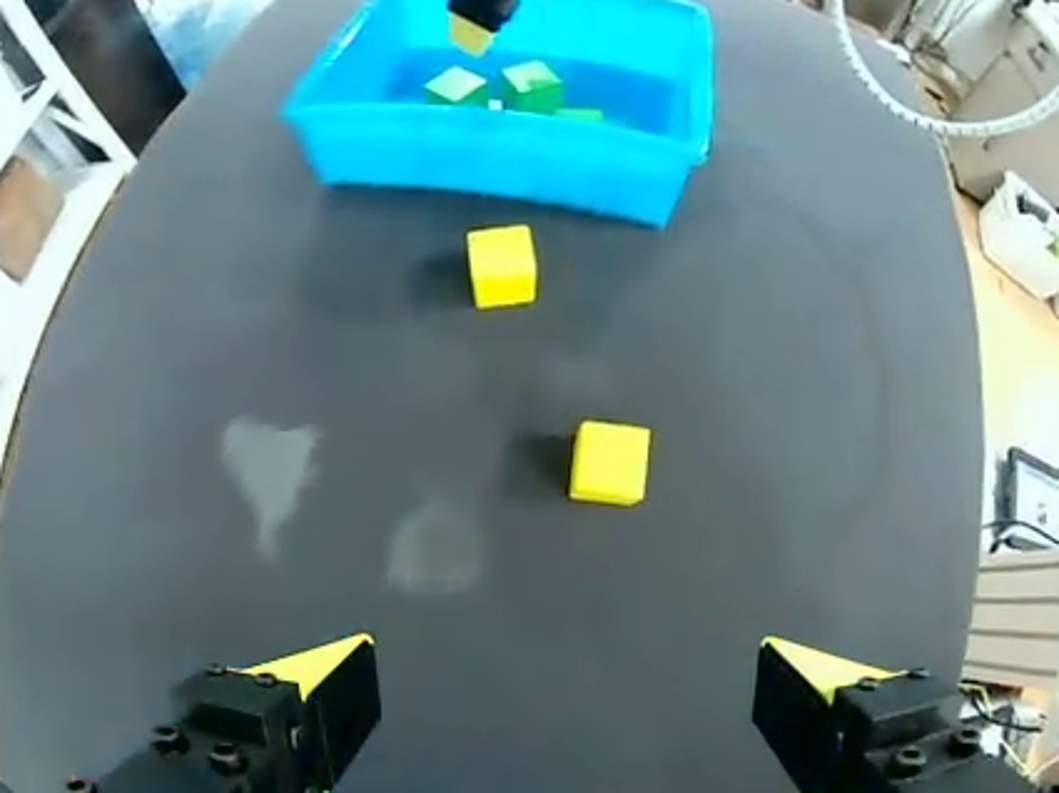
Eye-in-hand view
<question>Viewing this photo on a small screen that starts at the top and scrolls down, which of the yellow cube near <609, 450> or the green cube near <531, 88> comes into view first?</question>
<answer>the green cube</answer>
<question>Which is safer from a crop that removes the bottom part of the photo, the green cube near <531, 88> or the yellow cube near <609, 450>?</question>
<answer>the green cube</answer>
